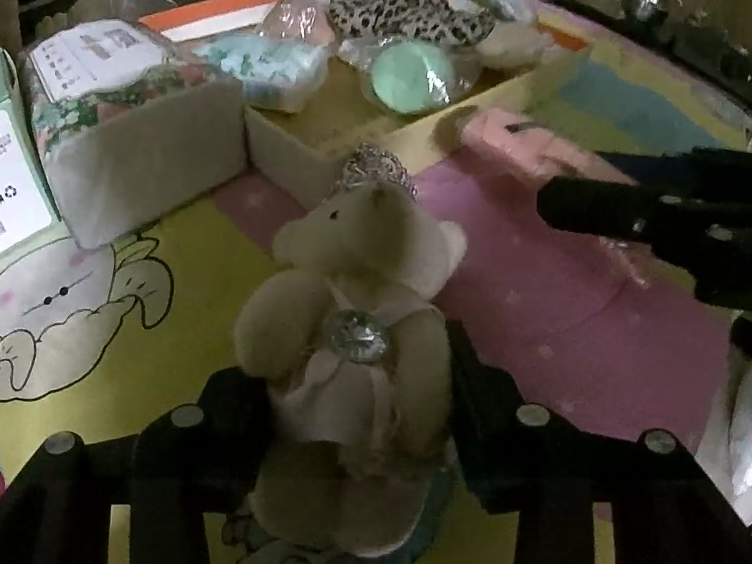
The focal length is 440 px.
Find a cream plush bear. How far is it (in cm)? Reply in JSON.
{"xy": [344, 336], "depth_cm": 9.8}
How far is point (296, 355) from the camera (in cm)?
9.3
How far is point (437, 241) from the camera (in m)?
0.13
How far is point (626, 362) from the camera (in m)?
0.14
